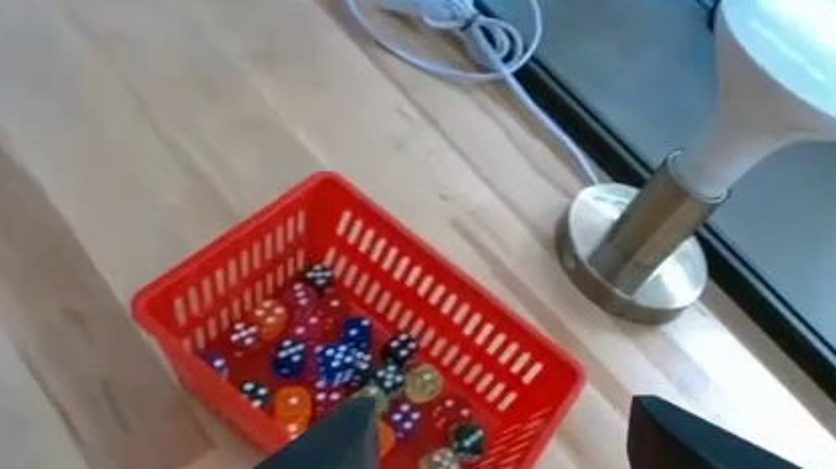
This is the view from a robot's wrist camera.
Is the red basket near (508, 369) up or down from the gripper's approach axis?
You'd move down.
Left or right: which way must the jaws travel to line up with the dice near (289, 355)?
For the dice near (289, 355), it's left.
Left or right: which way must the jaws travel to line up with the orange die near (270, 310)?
For the orange die near (270, 310), it's left.
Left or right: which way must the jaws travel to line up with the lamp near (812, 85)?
For the lamp near (812, 85), it's right.
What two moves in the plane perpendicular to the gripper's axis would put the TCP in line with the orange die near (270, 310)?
You'd move 0.094 meters left and 0.050 meters down.
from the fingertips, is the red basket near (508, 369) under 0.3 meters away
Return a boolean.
True
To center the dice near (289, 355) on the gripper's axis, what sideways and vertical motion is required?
Move the gripper 0.083 meters left and 0.065 meters down.
